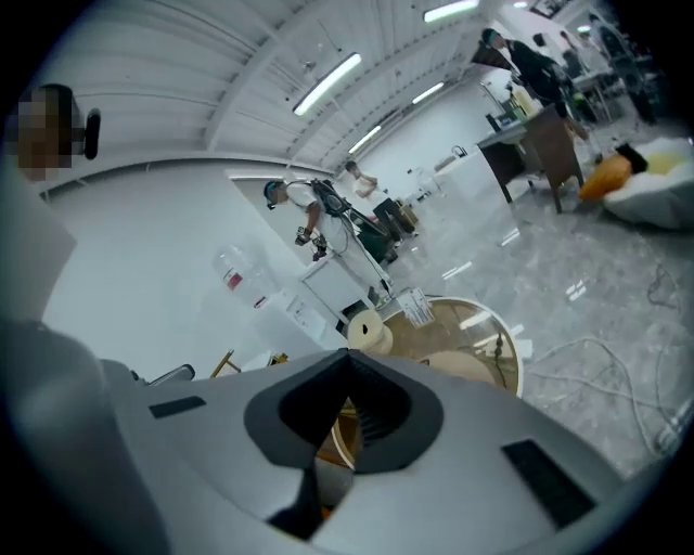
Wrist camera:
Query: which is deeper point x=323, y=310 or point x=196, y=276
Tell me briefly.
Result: Point x=323, y=310 is further.
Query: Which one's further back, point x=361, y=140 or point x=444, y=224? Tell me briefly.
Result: Point x=361, y=140 sits farther back.
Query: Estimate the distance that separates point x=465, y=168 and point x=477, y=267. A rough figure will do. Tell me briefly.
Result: Best guess: 2.3 m.
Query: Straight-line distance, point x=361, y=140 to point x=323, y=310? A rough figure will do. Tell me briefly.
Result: Somewhere around 5.1 m.
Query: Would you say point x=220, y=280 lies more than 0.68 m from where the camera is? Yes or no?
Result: yes
